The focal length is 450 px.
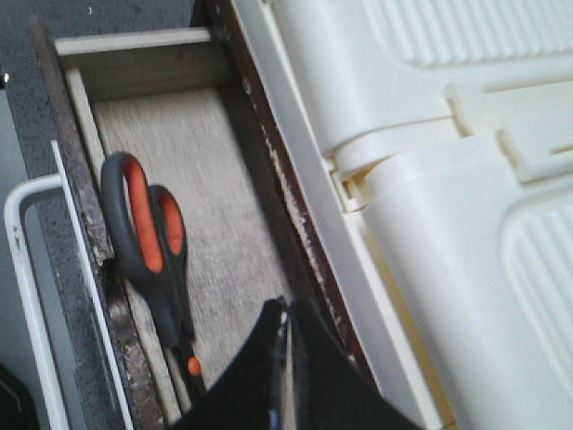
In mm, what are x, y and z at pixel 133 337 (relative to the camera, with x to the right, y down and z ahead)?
(-69, 55, 208)

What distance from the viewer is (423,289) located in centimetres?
17.1

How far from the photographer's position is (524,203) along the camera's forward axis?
189 mm

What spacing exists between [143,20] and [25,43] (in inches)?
4.78

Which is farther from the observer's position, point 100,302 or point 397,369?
point 100,302

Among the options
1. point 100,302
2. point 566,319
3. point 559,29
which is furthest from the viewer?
point 559,29

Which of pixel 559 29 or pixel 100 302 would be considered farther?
pixel 559 29

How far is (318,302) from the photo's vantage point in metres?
0.228

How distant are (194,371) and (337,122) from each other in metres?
0.142

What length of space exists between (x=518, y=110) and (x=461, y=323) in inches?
4.21

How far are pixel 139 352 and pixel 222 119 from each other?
191 mm

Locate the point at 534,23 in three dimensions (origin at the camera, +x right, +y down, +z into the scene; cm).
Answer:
(14.0, -10.8, 25.5)

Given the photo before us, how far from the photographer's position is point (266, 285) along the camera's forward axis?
29.9 centimetres

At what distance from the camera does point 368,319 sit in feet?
0.670

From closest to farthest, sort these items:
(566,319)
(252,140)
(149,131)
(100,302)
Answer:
(566,319), (100,302), (149,131), (252,140)

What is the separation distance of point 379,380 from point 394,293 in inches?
1.68

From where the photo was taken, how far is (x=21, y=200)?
0.237m

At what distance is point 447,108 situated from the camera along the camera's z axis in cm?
21.0

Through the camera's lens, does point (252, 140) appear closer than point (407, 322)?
No

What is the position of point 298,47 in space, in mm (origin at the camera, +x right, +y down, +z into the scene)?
(6, -80, 217)

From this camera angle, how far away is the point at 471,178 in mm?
185

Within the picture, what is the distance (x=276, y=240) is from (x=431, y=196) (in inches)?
6.04

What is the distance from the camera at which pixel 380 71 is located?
0.204 metres
